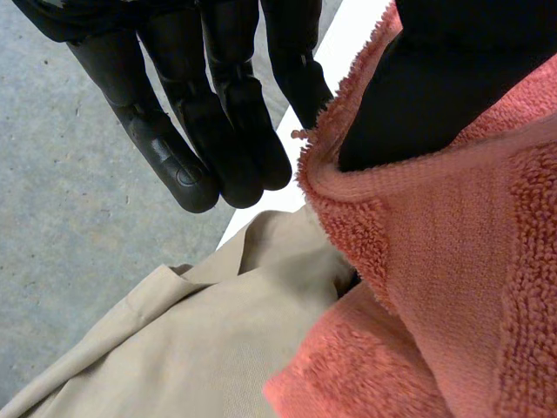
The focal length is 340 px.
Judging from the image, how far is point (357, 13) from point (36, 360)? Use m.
Around 0.676 m, point to point.
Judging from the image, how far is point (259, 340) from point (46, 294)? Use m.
Around 0.425 m, point to point.
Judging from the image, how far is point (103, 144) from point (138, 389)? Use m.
Around 0.394 m, point to point.
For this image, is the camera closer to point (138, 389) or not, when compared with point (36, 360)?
Yes
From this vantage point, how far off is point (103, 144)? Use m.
Approximately 0.467 m.
